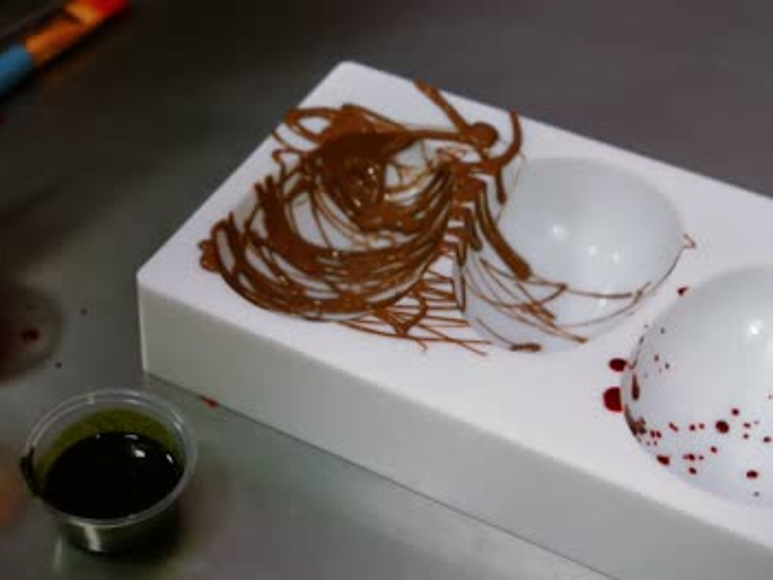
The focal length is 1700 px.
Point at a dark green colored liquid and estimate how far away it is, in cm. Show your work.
Location: (110, 475)
Edges: (45, 486), (178, 464)
Apparent size = √((178 − 45)² + (486 − 464)²) = 135 px
Physical size ≈ 4.7 cm
Distance from the camera = focal length × physical size / apparent size = 1700 × 4.7 / 135 = 59.2 cm
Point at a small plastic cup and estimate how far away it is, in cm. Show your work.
Location: (93, 425)
Edges: (106, 392), (115, 552)
Apparent size = √((115 − 106)² + (552 − 392)²) = 160 px
Physical size ≈ 5.6 cm
Distance from the camera = focal length × physical size / apparent size = 1700 × 5.6 / 160 = 59.5 cm
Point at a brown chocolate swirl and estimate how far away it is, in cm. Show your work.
Location: (370, 220)
Edges: (203, 264), (501, 185)
Apparent size = √((501 − 203)² + (264 − 185)²) = 308 px
Physical size ≈ 12.0 cm
Distance from the camera = focal length × physical size / apparent size = 1700 × 12.0 / 308 = 66.2 cm
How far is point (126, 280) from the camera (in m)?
0.68
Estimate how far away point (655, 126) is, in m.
0.75
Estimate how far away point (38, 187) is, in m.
0.72
